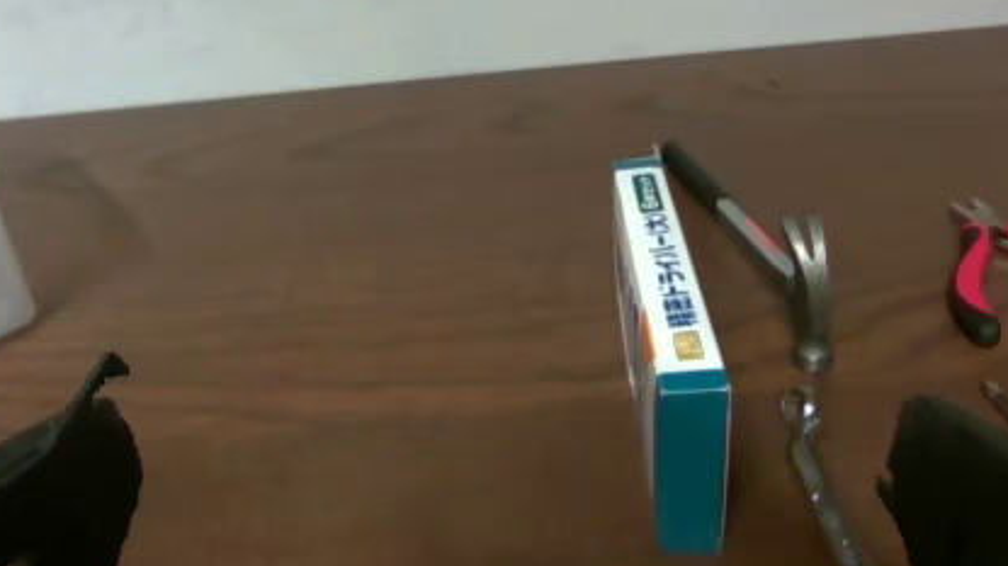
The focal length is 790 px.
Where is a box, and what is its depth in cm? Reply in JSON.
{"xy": [676, 372], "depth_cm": 22.6}
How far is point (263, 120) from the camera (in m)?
0.585
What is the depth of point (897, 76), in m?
0.551
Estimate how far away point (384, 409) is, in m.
0.327
